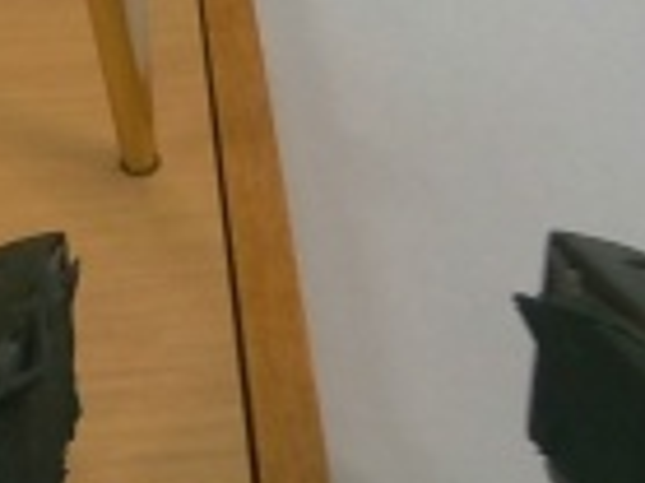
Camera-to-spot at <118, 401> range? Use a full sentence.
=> The z-distance from the camera to the spot at <118, 401> is 13cm.
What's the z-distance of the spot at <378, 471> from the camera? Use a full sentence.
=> Looking through the camera, the spot at <378, 471> is about 15cm away.
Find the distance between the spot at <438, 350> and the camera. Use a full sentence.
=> The camera sees the spot at <438, 350> at a depth of 16cm.
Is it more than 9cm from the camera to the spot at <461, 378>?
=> yep
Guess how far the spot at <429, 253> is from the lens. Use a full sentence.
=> Measured from the camera, the spot at <429, 253> is 17cm away.
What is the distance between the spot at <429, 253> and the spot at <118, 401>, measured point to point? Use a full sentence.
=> distance from the spot at <429, 253> to the spot at <118, 401> is roughly 6cm
